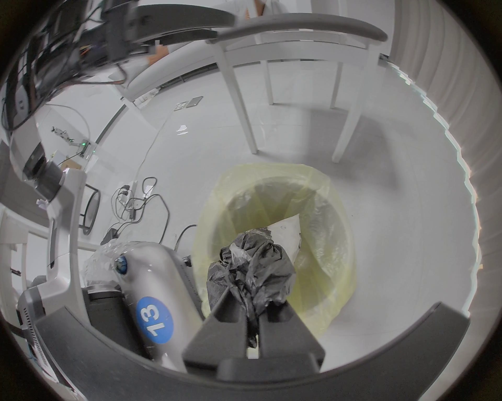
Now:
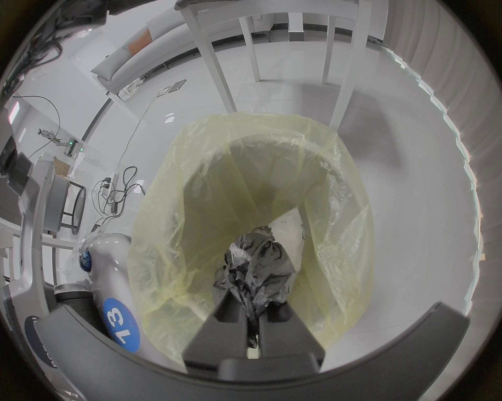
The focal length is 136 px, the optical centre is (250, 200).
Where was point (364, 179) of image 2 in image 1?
[362, 200]
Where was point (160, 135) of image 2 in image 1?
[180, 149]
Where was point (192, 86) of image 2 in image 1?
[208, 104]
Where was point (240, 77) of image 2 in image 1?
[254, 99]
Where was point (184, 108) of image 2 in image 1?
[202, 125]
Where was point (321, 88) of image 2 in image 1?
[328, 113]
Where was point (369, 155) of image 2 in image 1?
[368, 178]
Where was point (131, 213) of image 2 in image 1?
[150, 221]
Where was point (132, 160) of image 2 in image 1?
[151, 170]
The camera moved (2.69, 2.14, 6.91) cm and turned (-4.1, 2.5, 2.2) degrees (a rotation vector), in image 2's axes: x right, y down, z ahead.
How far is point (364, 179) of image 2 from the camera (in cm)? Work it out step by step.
Match in image 1: (362, 200)
Lens distortion: too large to triangulate
Depth by eye ~ 33.1 cm
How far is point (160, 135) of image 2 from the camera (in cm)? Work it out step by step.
Match in image 1: (180, 149)
Lens distortion: too large to triangulate
Depth by eye ~ 59.5 cm
